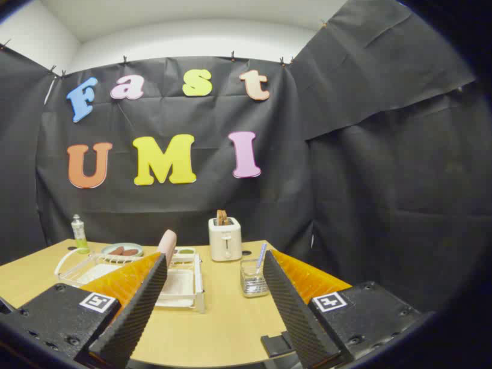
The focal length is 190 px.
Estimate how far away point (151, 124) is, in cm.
103.4
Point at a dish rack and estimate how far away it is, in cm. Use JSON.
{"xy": [181, 285], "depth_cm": 48.8}
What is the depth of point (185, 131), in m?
1.065
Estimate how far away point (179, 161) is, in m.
1.049
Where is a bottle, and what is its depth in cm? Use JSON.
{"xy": [79, 234], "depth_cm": 66.0}
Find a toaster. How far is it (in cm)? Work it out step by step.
Pixel: (225, 240)
Edges: (209, 240), (241, 238)
Size in the image = √((241 - 209)² + (240 - 238)²) = 32 px
Actual size ≈ 12.0 cm
Distance = focal length · actual size / size in the image = 190 · 12.0 / 32 = 71.2 cm
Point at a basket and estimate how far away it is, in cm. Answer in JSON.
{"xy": [253, 279], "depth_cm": 42.8}
